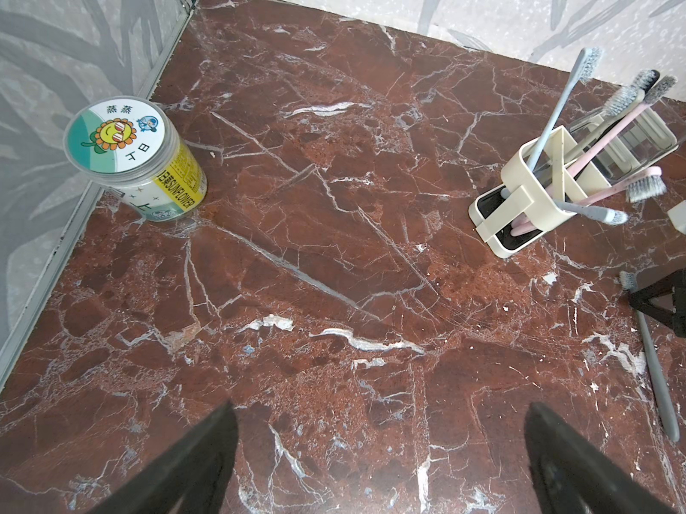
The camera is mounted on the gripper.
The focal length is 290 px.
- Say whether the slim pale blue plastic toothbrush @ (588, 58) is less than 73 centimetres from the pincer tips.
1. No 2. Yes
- 2
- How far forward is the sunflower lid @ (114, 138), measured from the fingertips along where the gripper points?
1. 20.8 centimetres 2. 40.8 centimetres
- 1
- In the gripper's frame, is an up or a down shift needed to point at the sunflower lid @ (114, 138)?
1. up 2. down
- 1
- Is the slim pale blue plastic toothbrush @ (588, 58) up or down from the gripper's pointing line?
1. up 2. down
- 1
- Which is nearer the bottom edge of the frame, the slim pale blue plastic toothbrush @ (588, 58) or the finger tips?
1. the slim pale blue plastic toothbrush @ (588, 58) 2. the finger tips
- 2
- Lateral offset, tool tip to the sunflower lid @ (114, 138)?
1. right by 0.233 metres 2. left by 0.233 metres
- 2
